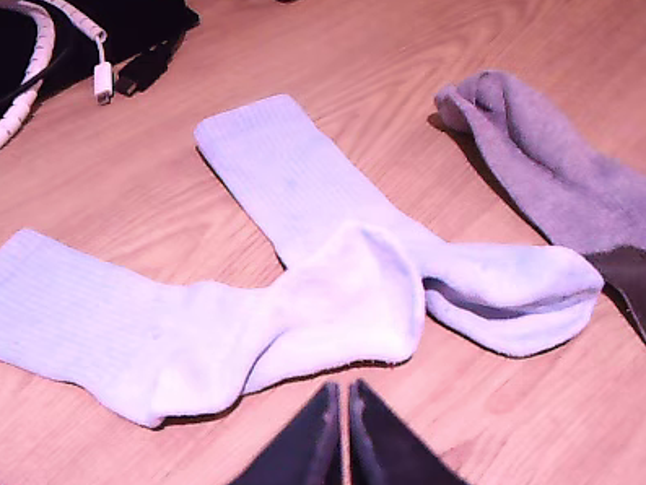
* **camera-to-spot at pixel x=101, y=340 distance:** 0.354 m
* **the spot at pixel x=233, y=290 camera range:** 0.364 m
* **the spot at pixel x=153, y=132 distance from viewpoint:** 0.459 m
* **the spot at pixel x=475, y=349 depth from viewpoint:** 0.352 m
